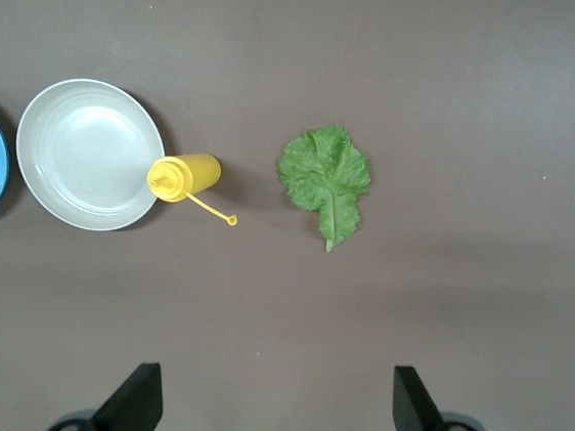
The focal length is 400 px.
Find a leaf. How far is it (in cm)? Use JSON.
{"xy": [321, 168], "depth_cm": 52.5}
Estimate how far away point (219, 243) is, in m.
0.57
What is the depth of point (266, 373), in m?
0.62
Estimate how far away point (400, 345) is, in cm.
60.5
